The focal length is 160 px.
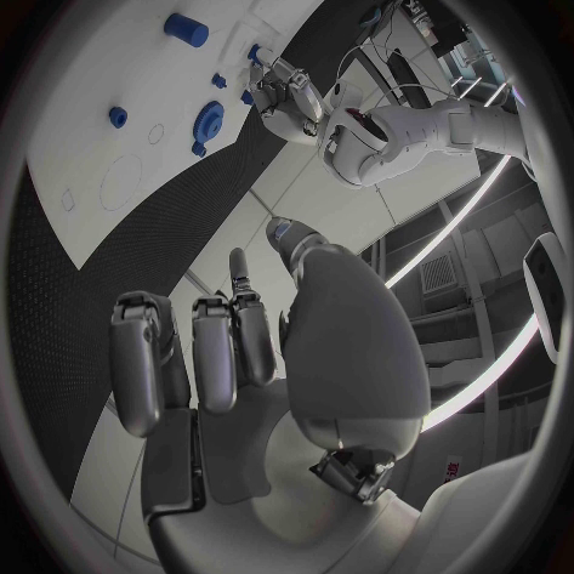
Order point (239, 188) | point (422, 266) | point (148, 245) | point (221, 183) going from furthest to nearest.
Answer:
point (422, 266) > point (239, 188) > point (221, 183) > point (148, 245)

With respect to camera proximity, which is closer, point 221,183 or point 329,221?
point 221,183

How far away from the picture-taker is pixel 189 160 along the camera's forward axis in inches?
8.88

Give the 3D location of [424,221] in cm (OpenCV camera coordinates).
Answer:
(258.5, -98.1, 238.7)

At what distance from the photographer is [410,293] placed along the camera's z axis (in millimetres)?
2315

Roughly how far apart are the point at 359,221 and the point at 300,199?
21.72 inches

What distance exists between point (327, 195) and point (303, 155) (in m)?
0.332

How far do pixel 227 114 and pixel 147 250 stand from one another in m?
0.279

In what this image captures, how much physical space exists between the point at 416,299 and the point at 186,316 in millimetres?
3205

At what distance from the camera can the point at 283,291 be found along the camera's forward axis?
1.418 meters

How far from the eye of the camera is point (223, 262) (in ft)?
4.331

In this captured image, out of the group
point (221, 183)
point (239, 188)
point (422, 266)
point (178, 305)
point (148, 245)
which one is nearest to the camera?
point (148, 245)

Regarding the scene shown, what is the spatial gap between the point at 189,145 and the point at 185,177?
8.4 cm

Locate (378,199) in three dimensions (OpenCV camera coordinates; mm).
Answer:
(814, -621, 1266)

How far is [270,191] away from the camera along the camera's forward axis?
4.166 ft

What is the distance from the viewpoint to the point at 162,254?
37.2cm

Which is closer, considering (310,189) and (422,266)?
(310,189)

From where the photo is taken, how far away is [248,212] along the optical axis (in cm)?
123.5

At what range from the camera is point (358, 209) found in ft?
4.309

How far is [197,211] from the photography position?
44.8cm

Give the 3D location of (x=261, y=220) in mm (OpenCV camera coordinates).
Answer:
(-202, -427, 1268)

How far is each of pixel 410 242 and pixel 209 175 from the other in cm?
333.2

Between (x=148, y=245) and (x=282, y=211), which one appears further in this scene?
(x=282, y=211)
